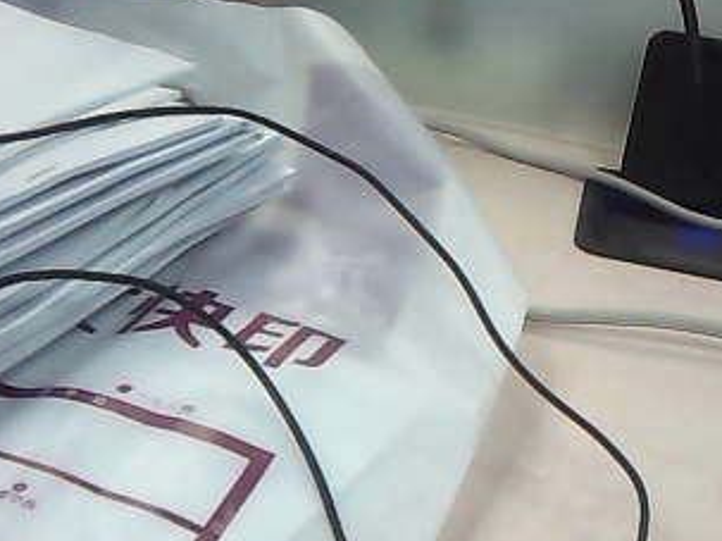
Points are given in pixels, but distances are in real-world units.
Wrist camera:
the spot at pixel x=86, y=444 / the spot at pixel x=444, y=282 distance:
5 inches
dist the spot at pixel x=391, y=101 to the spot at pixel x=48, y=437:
8 inches
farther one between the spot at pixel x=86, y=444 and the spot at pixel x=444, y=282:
The spot at pixel x=444, y=282
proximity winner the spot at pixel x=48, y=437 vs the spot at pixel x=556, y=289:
The spot at pixel x=48, y=437
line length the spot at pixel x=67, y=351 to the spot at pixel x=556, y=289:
9 inches
